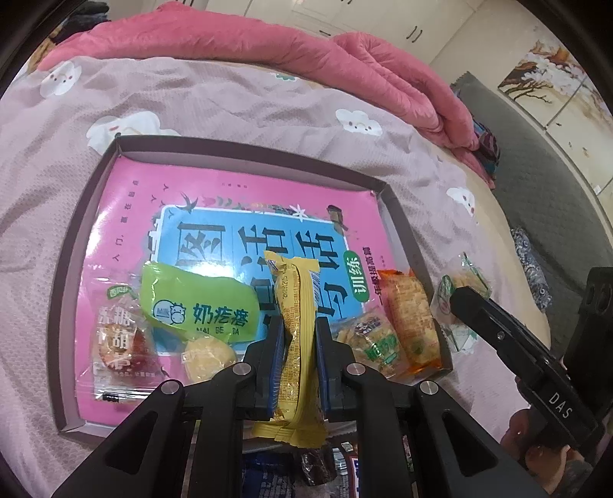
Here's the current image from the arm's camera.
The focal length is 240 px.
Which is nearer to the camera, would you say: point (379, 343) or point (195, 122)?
Point (379, 343).

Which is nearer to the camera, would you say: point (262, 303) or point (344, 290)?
Point (262, 303).

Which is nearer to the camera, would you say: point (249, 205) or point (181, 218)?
Point (181, 218).

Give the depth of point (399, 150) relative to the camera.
39.1 centimeters.

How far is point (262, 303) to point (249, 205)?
8.8 centimeters.

